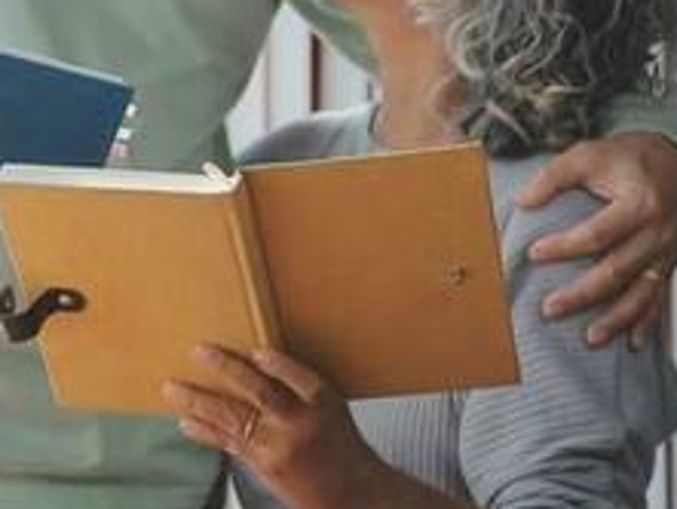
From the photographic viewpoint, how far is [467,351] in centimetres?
125

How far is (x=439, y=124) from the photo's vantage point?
1.66 metres

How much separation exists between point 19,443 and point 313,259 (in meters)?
0.42

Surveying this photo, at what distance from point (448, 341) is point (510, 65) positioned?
0.36 m

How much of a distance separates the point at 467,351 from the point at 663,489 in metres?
1.17

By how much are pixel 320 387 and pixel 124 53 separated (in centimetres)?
49

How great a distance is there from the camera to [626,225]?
1.50m

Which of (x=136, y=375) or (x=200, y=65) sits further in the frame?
(x=200, y=65)

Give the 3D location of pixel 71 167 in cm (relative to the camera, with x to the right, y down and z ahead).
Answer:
(-15, -5, 124)

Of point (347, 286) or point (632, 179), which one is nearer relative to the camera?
point (347, 286)

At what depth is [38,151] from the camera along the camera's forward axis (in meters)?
1.26

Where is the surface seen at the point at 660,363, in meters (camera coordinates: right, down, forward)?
(0.22, 0.08, 1.58)

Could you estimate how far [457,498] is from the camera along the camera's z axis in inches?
57.2

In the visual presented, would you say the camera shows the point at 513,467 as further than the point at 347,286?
Yes

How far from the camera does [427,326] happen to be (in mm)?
1241

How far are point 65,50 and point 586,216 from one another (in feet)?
1.29

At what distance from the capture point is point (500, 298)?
123cm

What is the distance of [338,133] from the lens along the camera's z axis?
1783 mm

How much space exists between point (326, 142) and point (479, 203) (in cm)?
61

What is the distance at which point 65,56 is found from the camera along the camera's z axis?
1614 millimetres

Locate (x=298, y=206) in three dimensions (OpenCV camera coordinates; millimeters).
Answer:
(-21, -25, 1180)
